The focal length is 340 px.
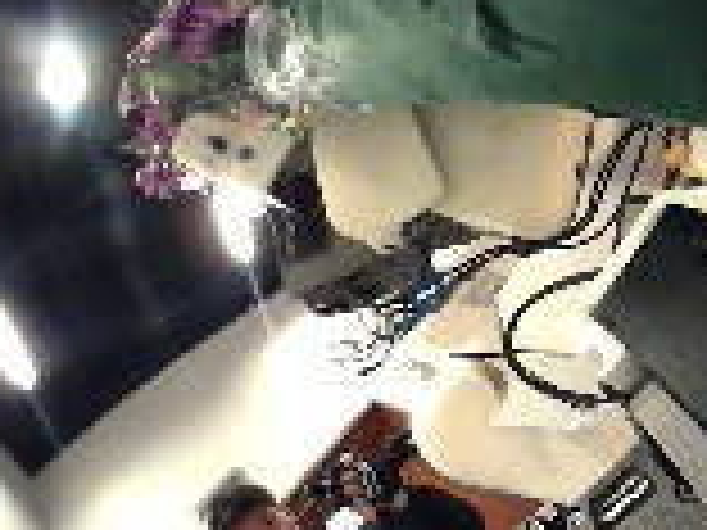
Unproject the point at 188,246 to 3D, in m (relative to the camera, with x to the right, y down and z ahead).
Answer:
(-1.440, -0.177, 2.968)

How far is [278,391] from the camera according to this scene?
2462 millimetres

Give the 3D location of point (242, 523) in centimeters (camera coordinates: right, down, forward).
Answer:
(-26.9, 53.6, 62.2)

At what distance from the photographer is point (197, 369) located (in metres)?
2.83

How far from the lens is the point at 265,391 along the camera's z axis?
2.48 metres

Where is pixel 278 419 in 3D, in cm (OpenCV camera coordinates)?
(-54.0, 101.9, 223.2)

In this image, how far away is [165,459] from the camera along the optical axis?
79.56 inches

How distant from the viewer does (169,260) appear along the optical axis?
9.376 ft

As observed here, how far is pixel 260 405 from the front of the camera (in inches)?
92.96

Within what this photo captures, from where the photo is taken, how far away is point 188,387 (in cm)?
263.8

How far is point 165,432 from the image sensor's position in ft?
7.34

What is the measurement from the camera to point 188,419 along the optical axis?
233.8 centimetres
